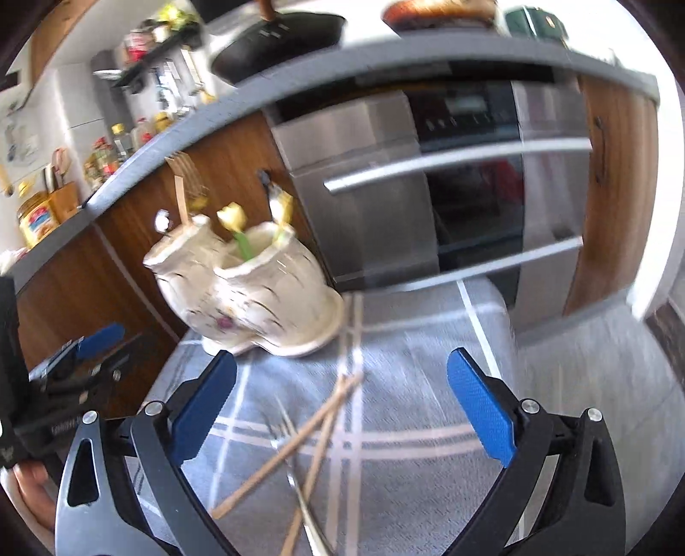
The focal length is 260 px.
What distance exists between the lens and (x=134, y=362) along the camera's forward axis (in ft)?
0.398

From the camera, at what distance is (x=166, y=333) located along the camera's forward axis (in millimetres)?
585

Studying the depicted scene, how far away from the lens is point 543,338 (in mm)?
627

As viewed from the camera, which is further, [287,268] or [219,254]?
[219,254]

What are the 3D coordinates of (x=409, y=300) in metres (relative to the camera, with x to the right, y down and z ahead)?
(0.076, 0.021, 0.279)

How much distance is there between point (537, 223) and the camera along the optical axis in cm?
40.7

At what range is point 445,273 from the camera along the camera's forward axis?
1.573 feet

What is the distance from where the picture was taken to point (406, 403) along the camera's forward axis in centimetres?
18.9

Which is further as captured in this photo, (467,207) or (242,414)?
(467,207)

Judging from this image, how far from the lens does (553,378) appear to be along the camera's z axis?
21.02 inches

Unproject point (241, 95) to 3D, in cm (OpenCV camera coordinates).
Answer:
(-13.4, -25.4, 27.6)

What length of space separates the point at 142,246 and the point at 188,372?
13.18 inches

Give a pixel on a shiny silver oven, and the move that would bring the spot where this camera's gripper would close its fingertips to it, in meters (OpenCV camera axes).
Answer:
(471, 180), offset (0.217, -0.202, 0.244)

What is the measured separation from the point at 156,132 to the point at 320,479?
3.645 ft

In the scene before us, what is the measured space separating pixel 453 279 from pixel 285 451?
37.8cm

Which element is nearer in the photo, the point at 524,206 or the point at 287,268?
the point at 287,268

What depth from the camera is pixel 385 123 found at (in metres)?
0.329

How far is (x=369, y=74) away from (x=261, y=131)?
22.5 centimetres
